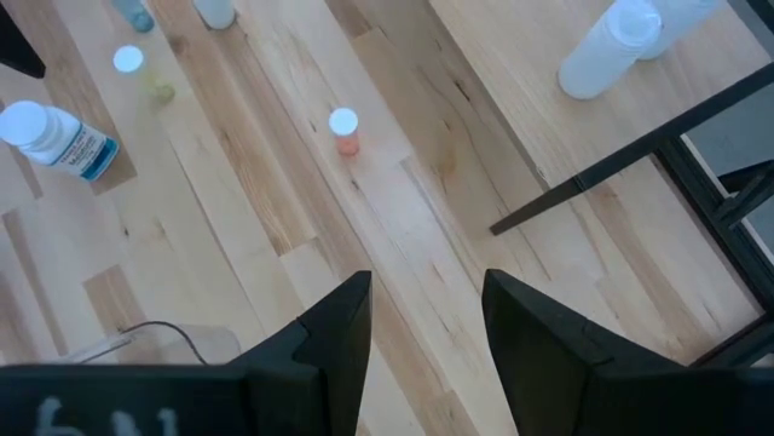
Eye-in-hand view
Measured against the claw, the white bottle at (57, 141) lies left.
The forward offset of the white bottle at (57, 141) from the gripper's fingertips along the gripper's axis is 24.2cm.
